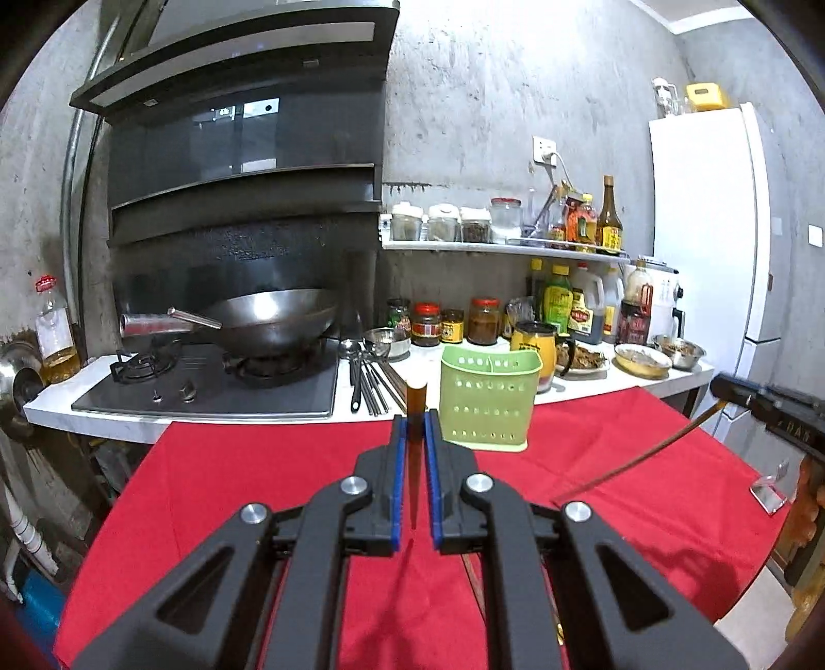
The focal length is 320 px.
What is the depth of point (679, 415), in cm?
47.5
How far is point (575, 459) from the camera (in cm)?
40.7
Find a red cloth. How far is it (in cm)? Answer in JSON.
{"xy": [232, 480], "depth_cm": 35.1}
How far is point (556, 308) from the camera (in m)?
0.927
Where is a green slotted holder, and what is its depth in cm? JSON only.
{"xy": [488, 407], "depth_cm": 42.5}
